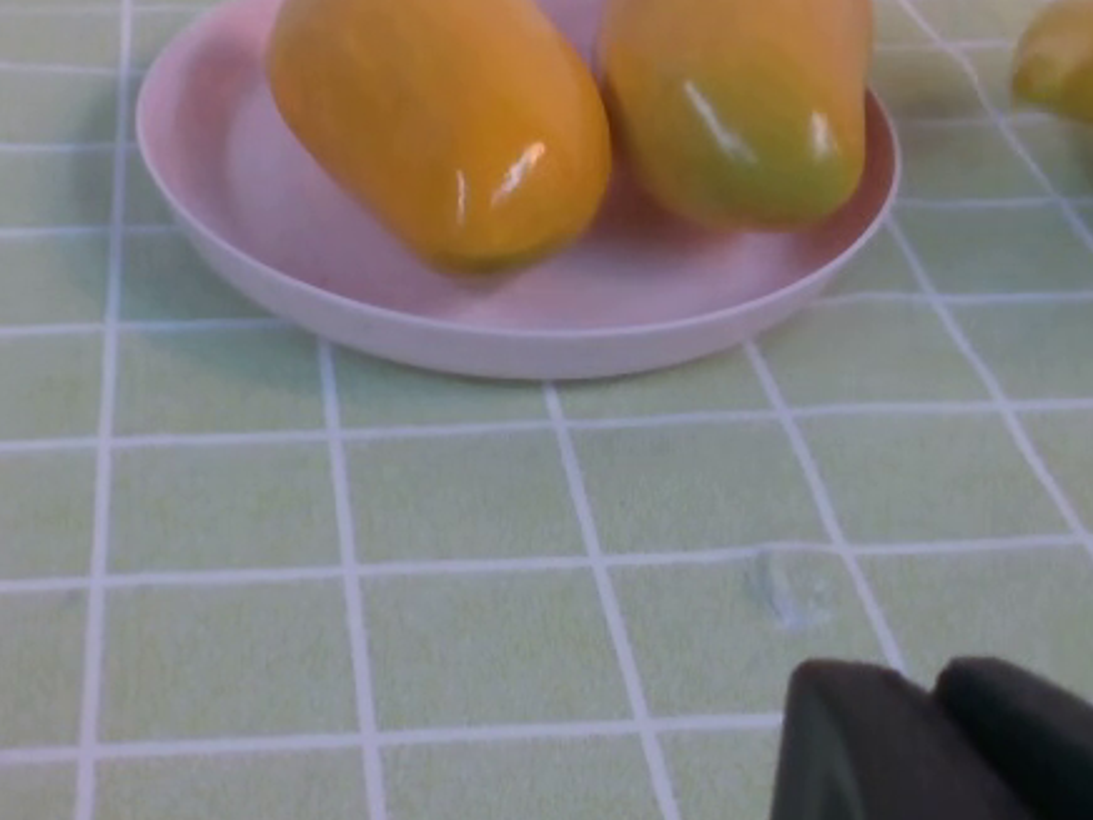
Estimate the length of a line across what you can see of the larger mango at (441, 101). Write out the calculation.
Real size ≈ 6.3 cm
Opposite edges: (349, 194), (537, 6)
Size in pixels = sqrt((537 - 349)^2 + (194 - 6)^2) = 266 px
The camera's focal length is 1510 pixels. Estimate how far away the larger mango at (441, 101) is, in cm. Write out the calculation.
Depth = focal length * real size / size in pixels = 1510 * 6.3 / 266 = 35.8 cm
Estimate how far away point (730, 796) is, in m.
0.253
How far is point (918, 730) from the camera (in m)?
0.098
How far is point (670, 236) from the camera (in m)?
0.369
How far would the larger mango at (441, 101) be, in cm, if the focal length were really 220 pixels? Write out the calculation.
Depth = focal length * real size / size in pixels = 220 * 6.3 / 266 = 5.2 cm
